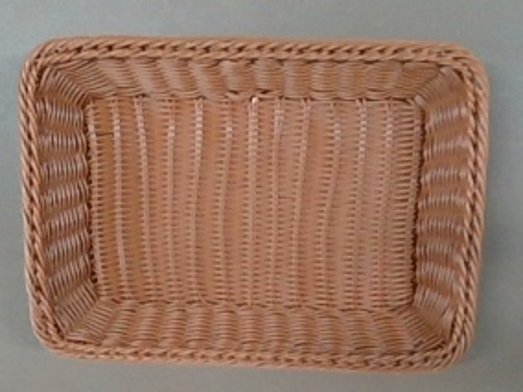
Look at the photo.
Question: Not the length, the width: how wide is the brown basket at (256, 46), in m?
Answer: 0.242

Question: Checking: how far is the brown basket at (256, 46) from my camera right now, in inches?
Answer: 20.3

